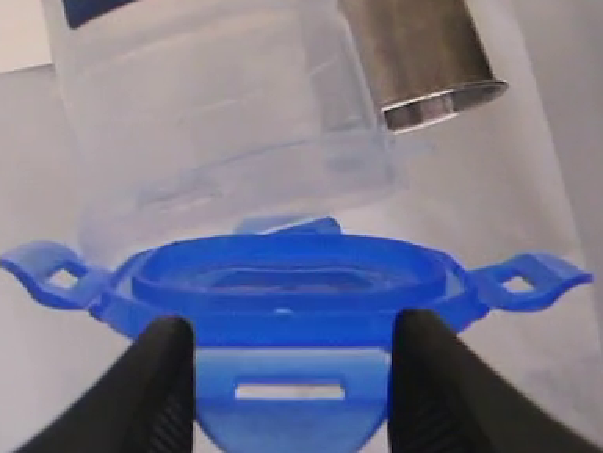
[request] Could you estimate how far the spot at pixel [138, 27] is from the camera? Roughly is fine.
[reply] 15 cm
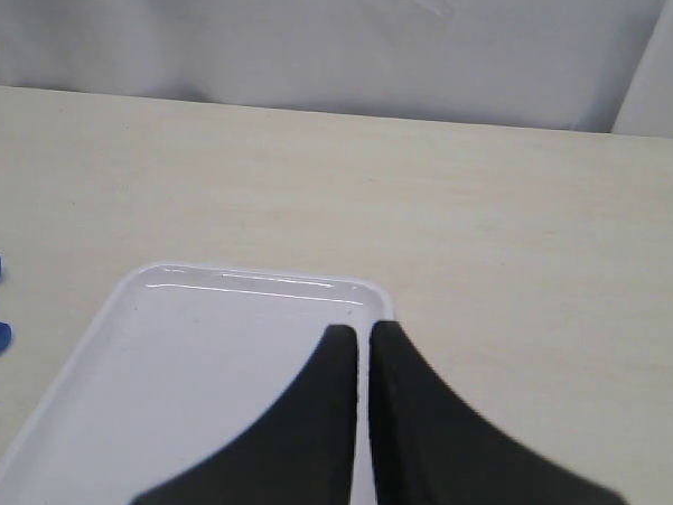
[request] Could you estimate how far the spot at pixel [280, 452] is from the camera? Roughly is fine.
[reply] 7 cm
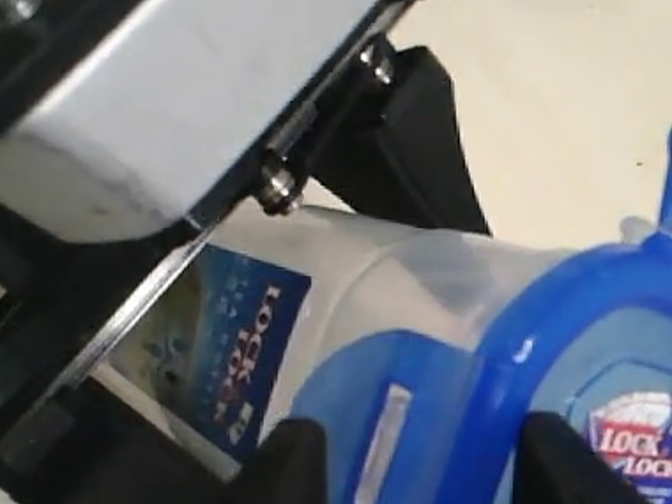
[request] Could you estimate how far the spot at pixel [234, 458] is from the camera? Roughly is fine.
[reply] 16 cm
